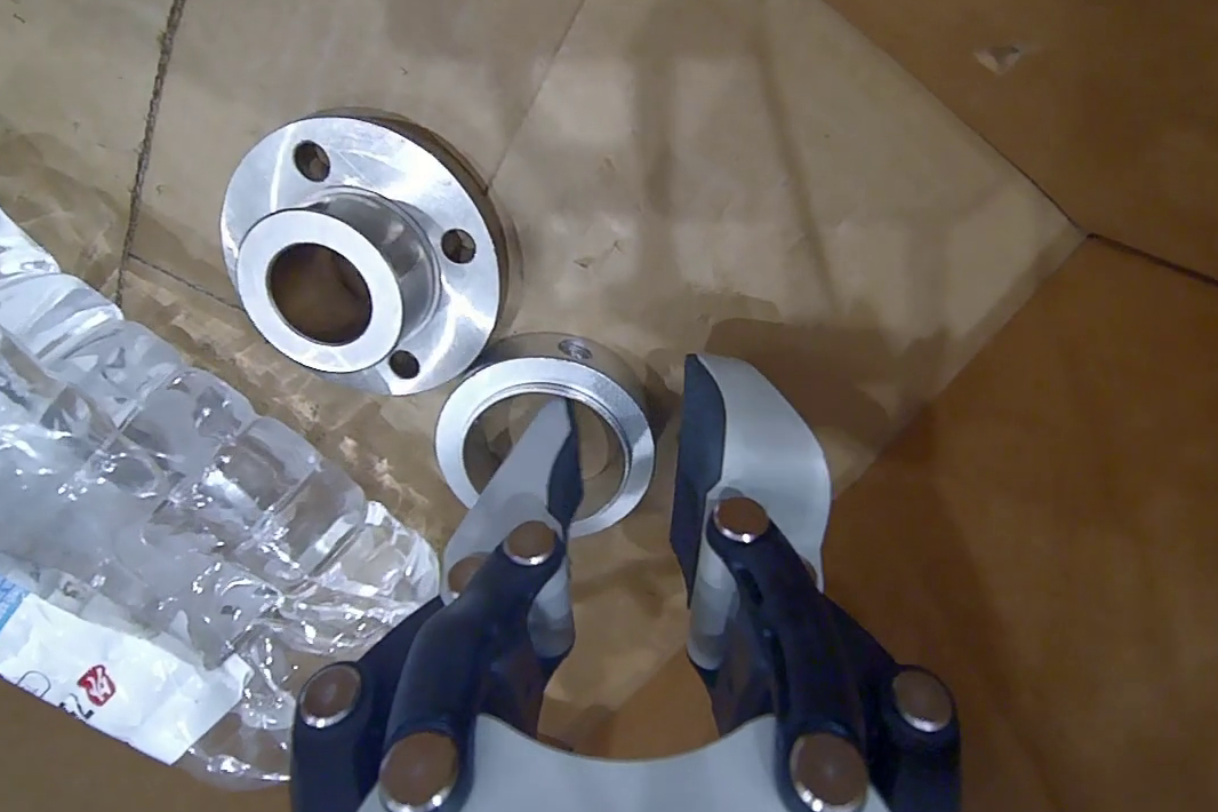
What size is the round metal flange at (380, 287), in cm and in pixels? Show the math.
True size ≈ 5.7 cm
Opposite edges: (299, 120), (429, 386)
Size in the image = √((429 - 299)² + (386 - 120)²) = 296 px
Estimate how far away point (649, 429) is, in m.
0.131
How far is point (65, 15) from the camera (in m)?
0.092
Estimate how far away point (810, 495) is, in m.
0.091
